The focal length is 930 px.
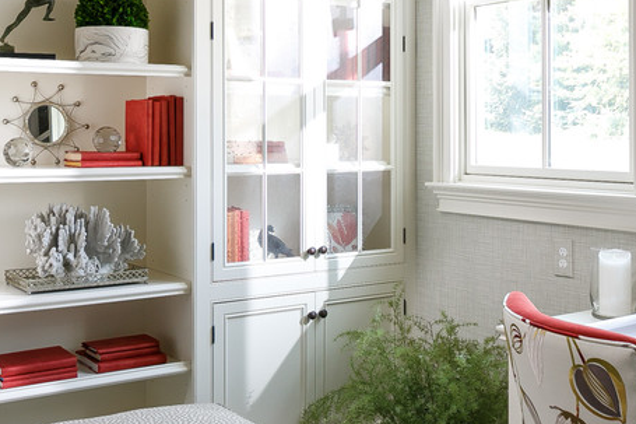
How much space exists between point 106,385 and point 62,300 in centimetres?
47

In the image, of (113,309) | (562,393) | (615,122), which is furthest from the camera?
(113,309)

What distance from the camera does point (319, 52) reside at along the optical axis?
3.35 m

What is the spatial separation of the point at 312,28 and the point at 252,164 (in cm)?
54

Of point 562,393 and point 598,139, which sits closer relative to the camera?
point 562,393

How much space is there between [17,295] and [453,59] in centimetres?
172

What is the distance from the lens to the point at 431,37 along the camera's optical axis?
138 inches

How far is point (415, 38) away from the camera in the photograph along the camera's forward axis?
11.8 feet

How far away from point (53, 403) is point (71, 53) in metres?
1.21

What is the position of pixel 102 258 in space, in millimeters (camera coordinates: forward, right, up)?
(3060, -698, -146)

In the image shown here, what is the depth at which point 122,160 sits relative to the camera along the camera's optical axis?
10.0 feet

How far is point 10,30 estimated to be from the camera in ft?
9.74

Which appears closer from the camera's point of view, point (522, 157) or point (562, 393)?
point (562, 393)

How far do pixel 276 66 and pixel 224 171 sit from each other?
16.6 inches

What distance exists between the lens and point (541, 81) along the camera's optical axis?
3109 mm

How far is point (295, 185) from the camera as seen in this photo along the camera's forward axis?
11.0 ft

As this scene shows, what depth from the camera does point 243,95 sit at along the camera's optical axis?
3207mm

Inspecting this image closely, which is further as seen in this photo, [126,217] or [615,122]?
[126,217]

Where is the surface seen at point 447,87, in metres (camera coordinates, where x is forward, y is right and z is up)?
(3.43, 0.48, 0.46)

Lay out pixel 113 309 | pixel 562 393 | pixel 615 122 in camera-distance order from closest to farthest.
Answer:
1. pixel 562 393
2. pixel 615 122
3. pixel 113 309

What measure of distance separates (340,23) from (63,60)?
1018 millimetres

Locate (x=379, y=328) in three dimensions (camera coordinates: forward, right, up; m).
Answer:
(3.56, 0.23, -0.43)

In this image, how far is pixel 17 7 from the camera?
3111 mm
